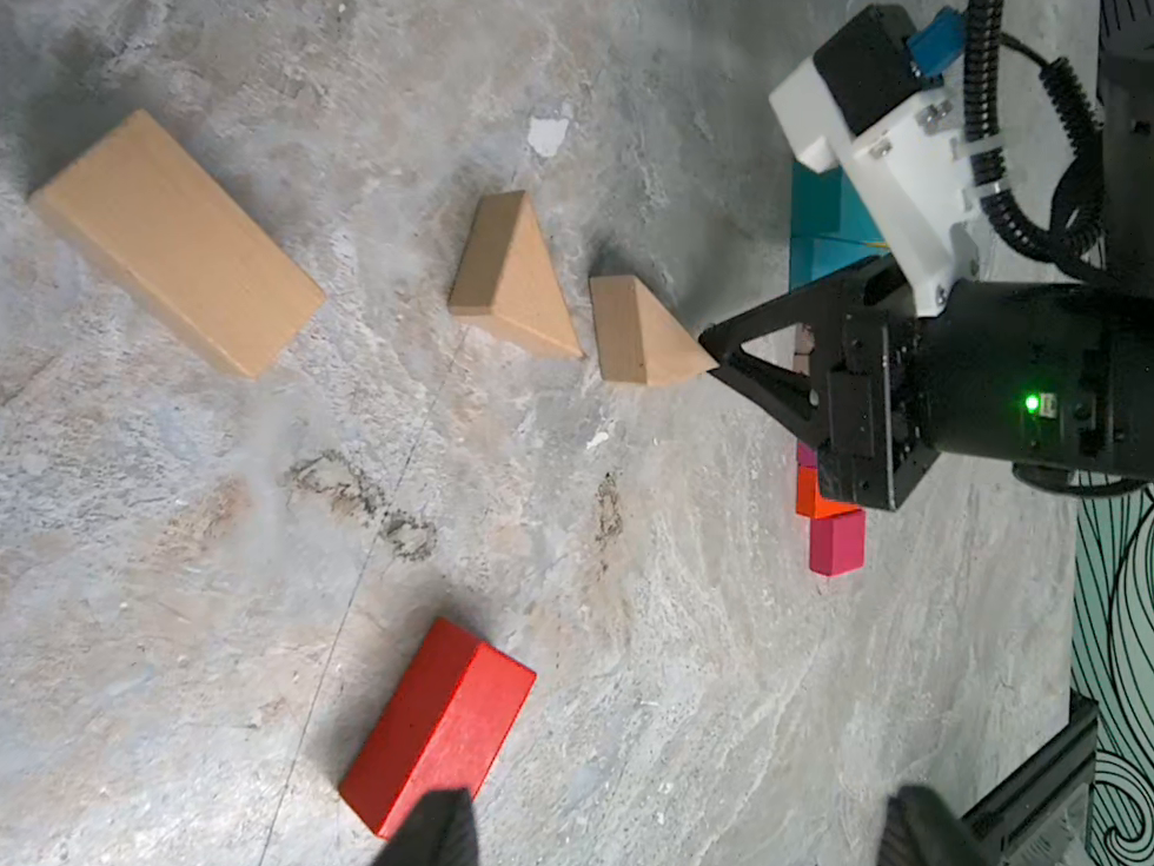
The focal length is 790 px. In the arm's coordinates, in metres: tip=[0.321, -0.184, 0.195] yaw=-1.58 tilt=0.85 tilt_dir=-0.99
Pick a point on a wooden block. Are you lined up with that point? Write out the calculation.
Wooden block: pixel (158, 225)
Spot straight below the gripper: (237, 545)
Offset right in the image: about -0.023 m
Offset up in the image: about 0.082 m
Image right, in the arm's axes = (cos(yaw), sin(yaw)) = (cos(-1.58), sin(-1.58)) = (-0.009, -1.000)
Image up, in the arm's axes = (-sin(yaw), cos(yaw)) = (1.000, -0.009)
Move = offset right * image right + offset up * image up = -0.023 * (-0.009, -1.000) + 0.082 * (1.000, -0.009) = (0.082, 0.022) m
Target = tip + move = (0.321, -0.184) + (0.082, 0.022) = (0.403, -0.162) m
Distance to move = sqrt(0.082^2 + 0.022^2) = 0.085 m
Lined up (within 0.02 m)? 0.085 >= 0.02, so no
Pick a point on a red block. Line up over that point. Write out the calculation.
Red block: pixel (432, 746)
Spot straight below the gripper: (237, 545)
Offset right in the image: about 0.047 m
Offset up in the image: about -0.062 m
Image right, in the arm's axes = (cos(yaw), sin(yaw)) = (cos(-1.58), sin(-1.58)) = (-0.009, -1.000)
Image up, in the arm's axes = (-sin(yaw), cos(yaw)) = (1.000, -0.009)
Move = offset right * image right + offset up * image up = 0.047 * (-0.009, -1.000) + (-0.062) * (1.000, -0.009) = (-0.062, -0.046) m
Target = tip + move = (0.321, -0.184) + (-0.062, -0.046) = (0.259, -0.230) m
Distance to move = sqrt((-0.062)^2 + (-0.046)^2) = 0.077 m
Lined up before the move (within 0.02 m)? 0.077 >= 0.02, so no
